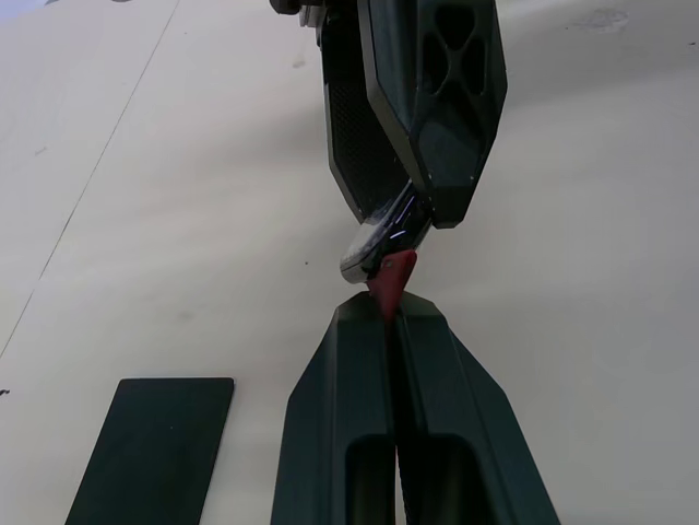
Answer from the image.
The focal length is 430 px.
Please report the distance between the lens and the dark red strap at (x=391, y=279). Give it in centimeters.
The camera is 8.4 cm from the dark red strap at (x=391, y=279).
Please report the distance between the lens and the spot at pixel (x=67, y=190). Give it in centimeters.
The camera is 30.6 cm from the spot at pixel (x=67, y=190).
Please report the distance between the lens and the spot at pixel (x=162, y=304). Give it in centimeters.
The camera is 20.5 cm from the spot at pixel (x=162, y=304).
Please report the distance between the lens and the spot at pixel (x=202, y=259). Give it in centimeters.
The camera is 21.4 cm from the spot at pixel (x=202, y=259).
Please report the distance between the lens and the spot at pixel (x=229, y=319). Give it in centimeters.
The camera is 18.6 cm from the spot at pixel (x=229, y=319).
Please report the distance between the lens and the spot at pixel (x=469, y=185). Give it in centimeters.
The camera is 7.9 cm from the spot at pixel (x=469, y=185).
